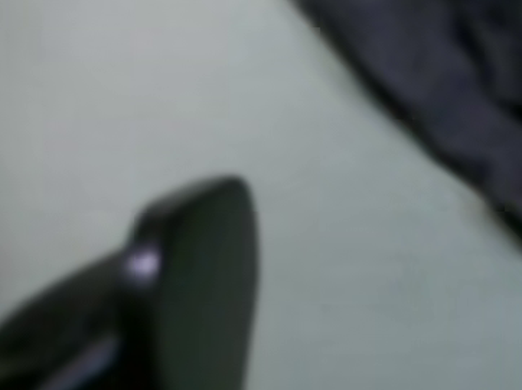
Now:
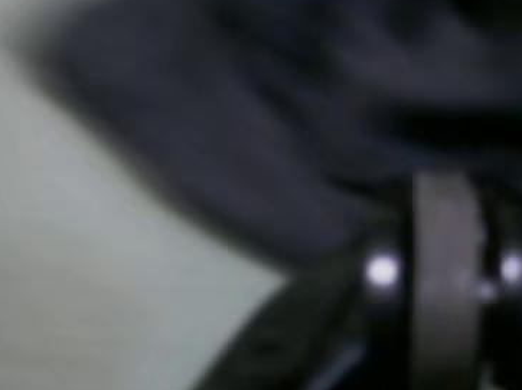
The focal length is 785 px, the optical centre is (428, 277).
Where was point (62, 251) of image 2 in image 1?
[310, 136]
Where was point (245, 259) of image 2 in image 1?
[439, 159]
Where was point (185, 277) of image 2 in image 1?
[395, 166]
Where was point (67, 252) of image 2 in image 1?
[313, 137]
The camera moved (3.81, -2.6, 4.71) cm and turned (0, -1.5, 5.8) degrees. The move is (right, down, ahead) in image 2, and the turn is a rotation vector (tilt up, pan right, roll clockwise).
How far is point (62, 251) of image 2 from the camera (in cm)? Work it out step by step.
Match in image 1: (310, 136)
Lens distortion: small
Corrected for the turn = (310, 136) rotated by (0, 1.5, -5.8) degrees = (317, 148)
Disparity in x = 317 - 62 = 255 px
Pixels from centre = 317 - 428 = -111 px
Depth = (focal length * move right - pixels from centre * move ahead) / disparity = (785 * 3.81 - (-111) * 4.71) / 255 = (2990.85 - (-522.81)) / 255 = 3513.66 / 255 = 13.8 cm
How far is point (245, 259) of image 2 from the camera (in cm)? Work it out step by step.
Match in image 1: (439, 159)
Lens distortion: small
Corrected for the turn = (439, 159) rotated by (0, 1.5, -5.8) degrees = (448, 157)
Disparity in x = 448 - 245 = 203 px
Pixels from centre = 448 - 428 = 20 px
Depth = (focal length * move right - pixels from centre * move ahead) / disparity = (785 * 3.81 - 20 * 4.71) / 203 = (2990.85 - 94.2) / 203 = 2896.65 / 203 = 14.3 cm
